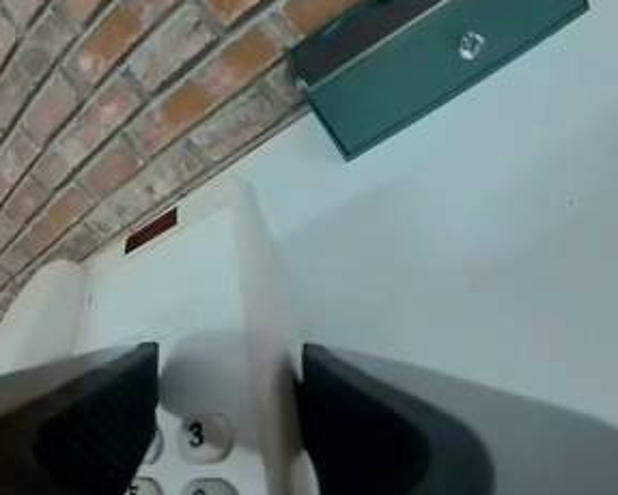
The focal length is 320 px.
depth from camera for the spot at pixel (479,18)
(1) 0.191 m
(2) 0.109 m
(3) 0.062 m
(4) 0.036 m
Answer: 1
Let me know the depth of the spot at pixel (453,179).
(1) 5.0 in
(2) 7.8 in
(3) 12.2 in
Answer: 2
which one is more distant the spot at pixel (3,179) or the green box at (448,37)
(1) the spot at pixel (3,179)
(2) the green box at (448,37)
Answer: 1
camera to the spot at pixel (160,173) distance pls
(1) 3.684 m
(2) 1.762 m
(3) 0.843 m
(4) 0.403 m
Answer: 4
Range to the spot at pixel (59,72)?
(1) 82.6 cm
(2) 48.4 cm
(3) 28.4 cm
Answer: 3
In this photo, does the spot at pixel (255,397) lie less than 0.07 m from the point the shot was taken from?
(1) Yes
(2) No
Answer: 2
